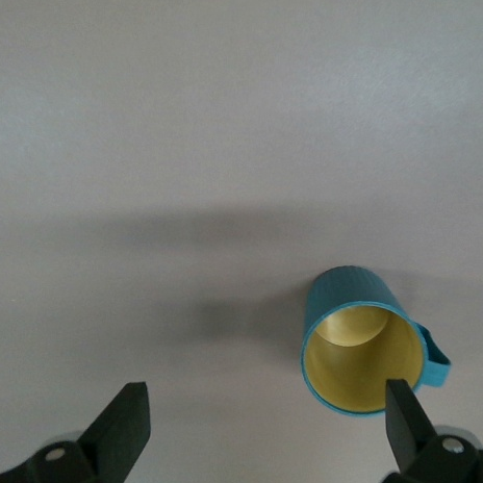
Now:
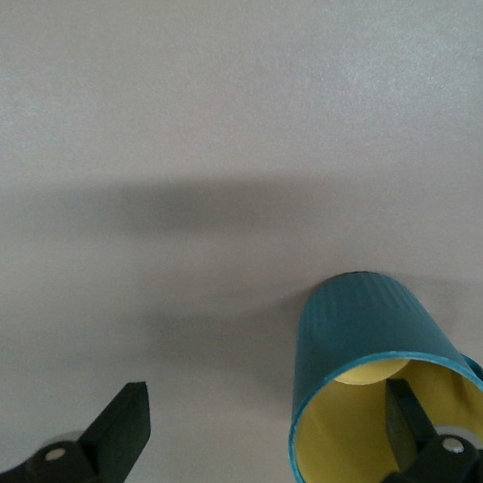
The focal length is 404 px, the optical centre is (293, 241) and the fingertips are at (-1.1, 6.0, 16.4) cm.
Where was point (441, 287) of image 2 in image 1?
[403, 277]
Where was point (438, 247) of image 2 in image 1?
[401, 250]
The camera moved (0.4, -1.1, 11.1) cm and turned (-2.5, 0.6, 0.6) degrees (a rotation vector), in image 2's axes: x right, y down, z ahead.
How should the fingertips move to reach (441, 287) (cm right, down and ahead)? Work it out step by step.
Match in image 1: (403, 277)
Lens distortion: small
With the camera's turn undone = (403, 277) rotated by (2.5, -0.6, -0.6) degrees = (398, 258)
Disparity in x = 398 - 441 = -43 px
Pixels from centre = 398 - 293 = 105 px
Depth = (focal length * move right - pixels from centre * move ahead) / disparity = (404 * 0.4 - 105 * 11.1) / (-43) = (161.6 - 1165.5) / (-43) = -1003.9 / (-43) = 23.3 cm
Right of the camera = (x - centre x) * depth / focal length = (441 - 293) * 23.3 / 404 = 8.5 cm
Down from the camera = (y - centre y) * depth / focal length = (287 - 241) * 23.3 / 404 = 2.7 cm
From the fingertips = (right, down, depth) - fingertips = (8.5, 2.7, 23.3) - (-1.1, 6.0, 16.4) = (9.6, -3.3, 6.9) cm
Would closing now pinch that exact spot? no
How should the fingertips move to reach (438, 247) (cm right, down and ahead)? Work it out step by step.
Match in image 1: (401, 250)
Lens distortion: small
With the camera's turn undone = (401, 250) rotated by (2.5, -0.6, -0.6) degrees = (396, 231)
Disparity in x = 396 - 438 = -42 px
Pixels from centre = 396 - 293 = 103 px
Depth = (focal length * move right - pixels from centre * move ahead) / disparity = (404 * 0.4 - 103 * 11.1) / (-42) = (161.6 - 1143.3) / (-42) = -981.7 / (-42) = 23.4 cm
Right of the camera = (x - centre x) * depth / focal length = (438 - 293) * 23.4 / 404 = 8.4 cm
Down from the camera = (y - centre y) * depth / focal length = (247 - 241) * 23.4 / 404 = 0.3 cm
From the fingertips = (right, down, depth) - fingertips = (8.4, 0.3, 23.4) - (-1.1, 6.0, 16.4) = (9.5, -5.7, 7.0) cm
Would closing now pinch that exact spot? no
